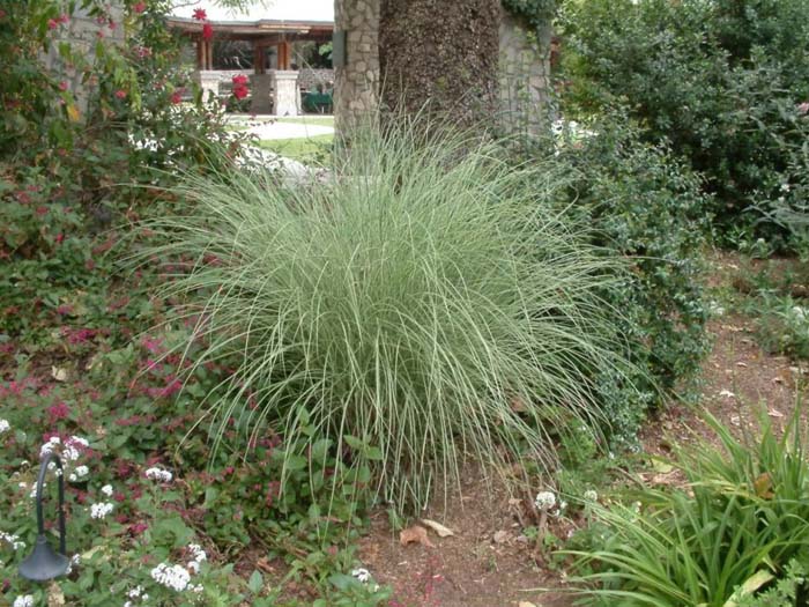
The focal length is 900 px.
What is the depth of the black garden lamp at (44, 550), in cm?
220.1
